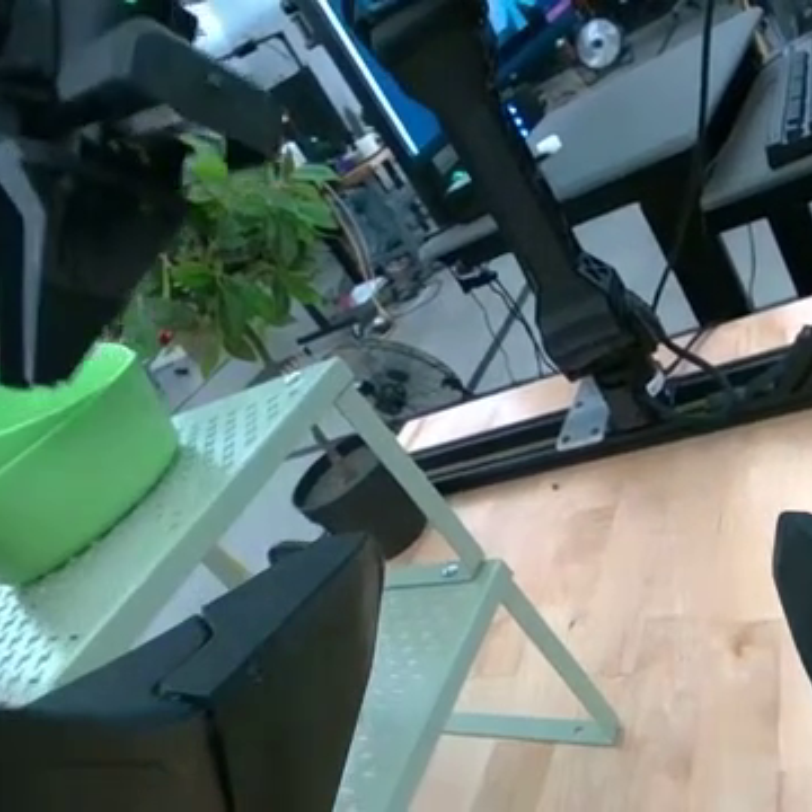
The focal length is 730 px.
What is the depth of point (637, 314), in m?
0.627
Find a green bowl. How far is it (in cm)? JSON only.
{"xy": [59, 495], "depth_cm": 27.3}
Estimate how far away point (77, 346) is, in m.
0.247
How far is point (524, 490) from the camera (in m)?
0.708
